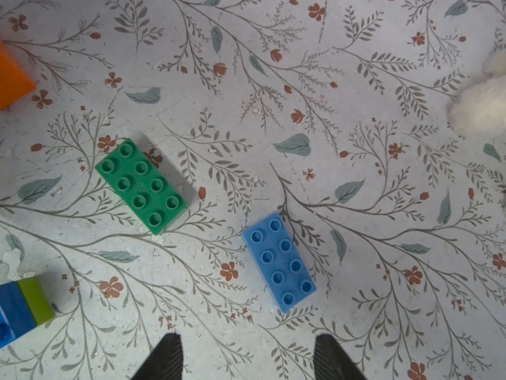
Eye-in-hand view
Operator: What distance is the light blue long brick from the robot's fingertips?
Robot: 0.110 meters
